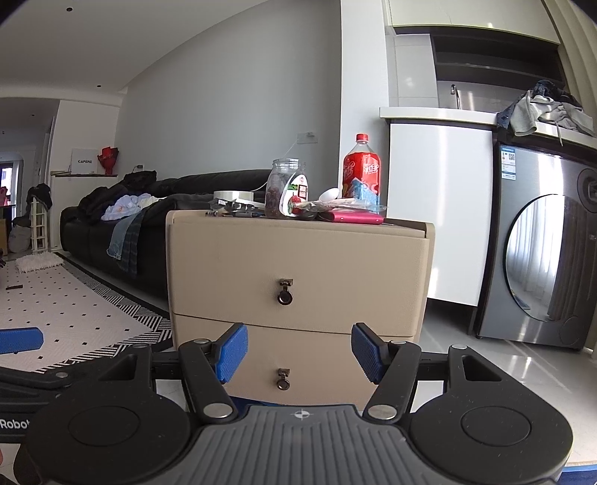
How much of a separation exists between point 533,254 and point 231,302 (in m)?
1.093

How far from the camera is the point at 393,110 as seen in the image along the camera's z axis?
1.040 m

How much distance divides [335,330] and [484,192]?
0.937 metres

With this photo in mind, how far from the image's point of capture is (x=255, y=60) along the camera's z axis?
195.4 cm

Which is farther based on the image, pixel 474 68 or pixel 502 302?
pixel 474 68

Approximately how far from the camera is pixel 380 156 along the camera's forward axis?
1.220 m

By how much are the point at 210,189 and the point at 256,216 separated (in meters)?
1.699

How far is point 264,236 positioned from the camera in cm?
41.0

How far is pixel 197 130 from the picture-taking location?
7.924 feet

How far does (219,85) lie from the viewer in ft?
7.203

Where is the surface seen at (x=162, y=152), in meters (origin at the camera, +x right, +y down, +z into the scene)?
(-1.587, -1.307, 2.760)

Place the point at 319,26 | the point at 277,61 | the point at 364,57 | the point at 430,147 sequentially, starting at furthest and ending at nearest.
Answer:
the point at 277,61 > the point at 319,26 > the point at 364,57 > the point at 430,147

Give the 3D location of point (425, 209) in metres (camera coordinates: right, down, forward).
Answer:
(0.530, -0.231, 1.063)

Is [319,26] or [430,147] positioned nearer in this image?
[430,147]

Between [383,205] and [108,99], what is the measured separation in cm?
466.4

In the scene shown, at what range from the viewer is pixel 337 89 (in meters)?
1.695

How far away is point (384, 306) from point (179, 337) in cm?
35.9

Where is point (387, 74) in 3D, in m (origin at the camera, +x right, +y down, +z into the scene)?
(0.451, -0.970, 1.116)

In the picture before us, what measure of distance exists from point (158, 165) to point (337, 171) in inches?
87.58

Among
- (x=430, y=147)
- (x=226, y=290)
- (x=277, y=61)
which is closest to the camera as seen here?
(x=226, y=290)

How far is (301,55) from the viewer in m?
1.749

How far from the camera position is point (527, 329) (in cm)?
84.2

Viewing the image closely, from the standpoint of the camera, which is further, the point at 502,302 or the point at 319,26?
the point at 319,26
